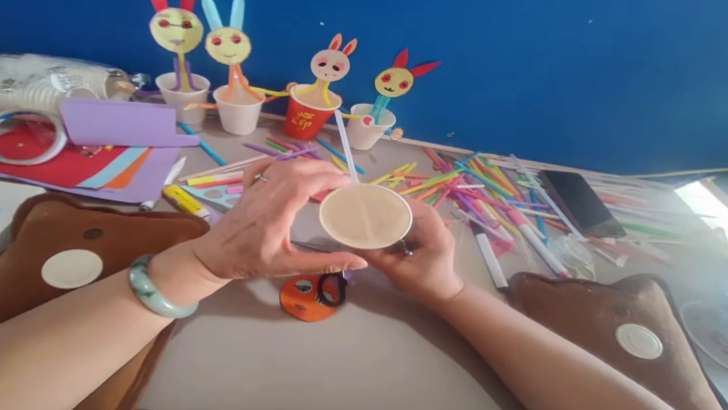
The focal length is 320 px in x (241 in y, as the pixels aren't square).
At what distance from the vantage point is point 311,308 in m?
0.32

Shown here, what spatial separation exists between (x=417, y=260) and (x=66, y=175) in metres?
0.40

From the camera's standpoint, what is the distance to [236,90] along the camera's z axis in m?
0.40

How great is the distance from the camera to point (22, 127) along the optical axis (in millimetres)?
315

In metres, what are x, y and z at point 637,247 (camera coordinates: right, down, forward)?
(0.394, 0.082, 0.546)

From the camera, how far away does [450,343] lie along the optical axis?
347mm

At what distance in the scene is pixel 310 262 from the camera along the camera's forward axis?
22.4 centimetres

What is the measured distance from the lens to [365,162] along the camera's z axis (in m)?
0.50

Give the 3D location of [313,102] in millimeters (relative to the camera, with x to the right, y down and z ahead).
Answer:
(-72, -192, 435)

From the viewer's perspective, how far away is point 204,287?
0.23 meters

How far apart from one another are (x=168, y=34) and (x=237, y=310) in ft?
1.33

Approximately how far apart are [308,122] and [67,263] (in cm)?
35.7

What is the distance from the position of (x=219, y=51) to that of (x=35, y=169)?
0.28 m

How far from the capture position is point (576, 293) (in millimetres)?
397

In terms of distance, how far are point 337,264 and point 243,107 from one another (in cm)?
33.9

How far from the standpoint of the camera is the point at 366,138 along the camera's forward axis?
50.1 centimetres

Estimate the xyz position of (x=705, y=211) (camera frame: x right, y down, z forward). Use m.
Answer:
(0.619, 0.013, 0.705)
